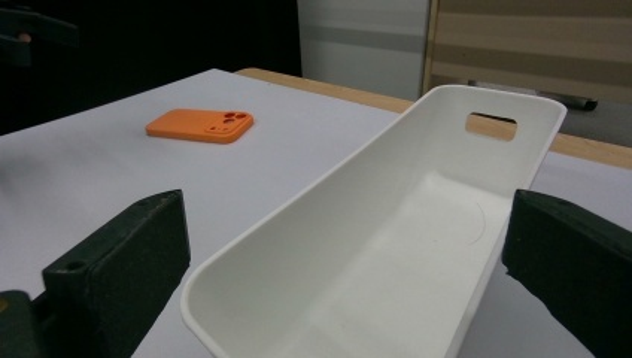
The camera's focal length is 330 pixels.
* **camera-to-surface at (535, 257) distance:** 3.1 in
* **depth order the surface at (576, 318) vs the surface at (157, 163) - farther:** The surface at (157, 163)
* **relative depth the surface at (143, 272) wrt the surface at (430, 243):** -7.3 in
